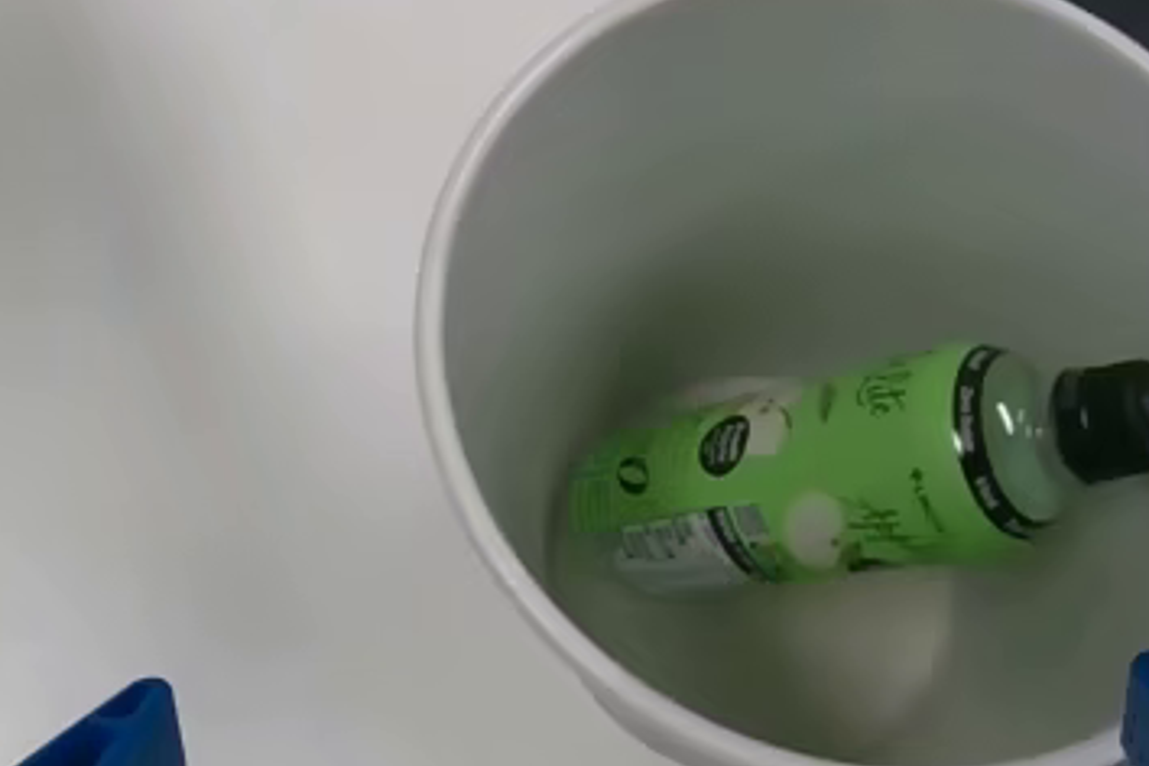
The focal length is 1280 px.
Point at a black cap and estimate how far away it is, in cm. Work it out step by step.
Position in the image: (1111, 423)
Endpoints: (1107, 369), (1128, 474)
Apparent size = √((1128 - 1107)² + (474 - 369)²) = 107 px
Physical size ≈ 2.8 cm
Depth = focal length · physical size / apparent size = 1280 · 2.8 / 107 = 33.5 cm
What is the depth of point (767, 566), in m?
0.384
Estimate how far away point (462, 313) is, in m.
0.304
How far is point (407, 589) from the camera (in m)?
0.484
